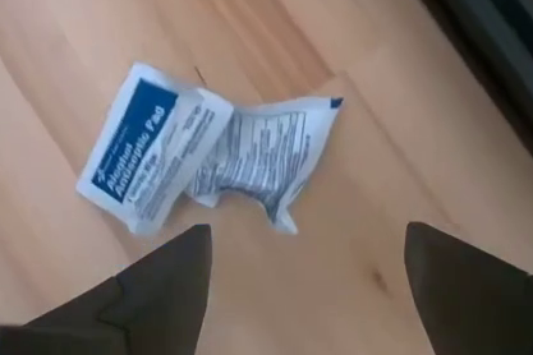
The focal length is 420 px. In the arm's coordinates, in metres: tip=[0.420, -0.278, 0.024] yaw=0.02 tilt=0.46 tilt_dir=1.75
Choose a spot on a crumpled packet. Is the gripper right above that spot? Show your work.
Crumpled packet: pixel (206, 160)
Going straight down, the gripper lands at: (313, 233)
Error right in the picture ≈ -0.035 m
Error up in the picture ≈ 0.024 m
Picture right, in the arm's axes = (cos(yaw), sin(yaw)) = (cos(0.02), sin(0.02)) = (1.000, 0.020)
Picture up, in the arm's axes = (-sin(yaw), cos(yaw)) = (-0.020, 1.000)
Move = error right × picture right + error up × picture up = -0.035 × (1.000, 0.020) + 0.024 × (-0.020, 1.000) = (-0.035, 0.023) m
New position = tip + move = (0.420, -0.278) + (-0.035, 0.023) = (0.385, -0.255) m
Length of the move = √((-0.035)² + 0.023²) = 0.042 m
Lined up (within 0.02 m)? 0.042 ≥ 0.02, so no
